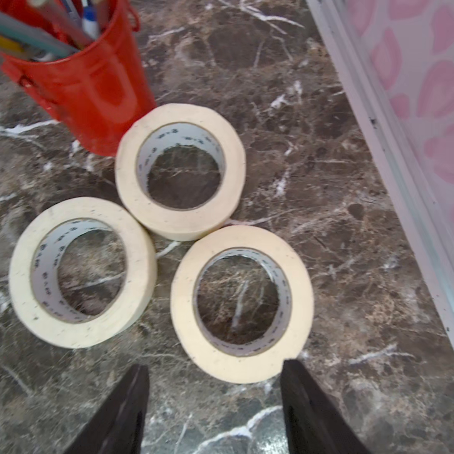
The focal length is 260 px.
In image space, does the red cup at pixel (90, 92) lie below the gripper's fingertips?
no
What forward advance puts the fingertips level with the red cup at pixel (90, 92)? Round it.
0.15 metres
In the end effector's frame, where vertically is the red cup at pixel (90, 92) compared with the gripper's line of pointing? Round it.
0.09 metres up
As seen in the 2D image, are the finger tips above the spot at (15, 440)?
yes
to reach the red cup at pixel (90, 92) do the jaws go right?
no
